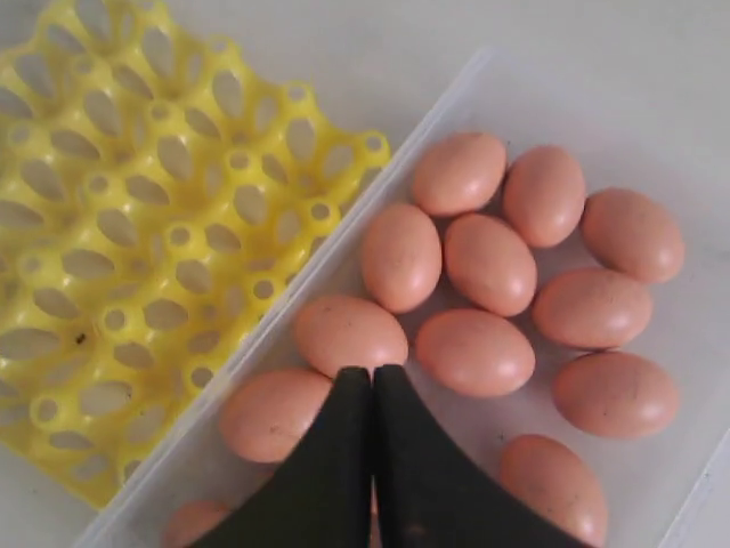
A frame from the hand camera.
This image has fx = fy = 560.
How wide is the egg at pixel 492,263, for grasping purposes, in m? 0.054 metres.
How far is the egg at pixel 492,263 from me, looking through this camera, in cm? 27.4 centimetres.
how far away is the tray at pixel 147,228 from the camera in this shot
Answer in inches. 11.4 inches.
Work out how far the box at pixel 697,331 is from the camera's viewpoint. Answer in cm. 32.3 centimetres.
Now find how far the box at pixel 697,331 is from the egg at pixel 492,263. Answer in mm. 142 millimetres.
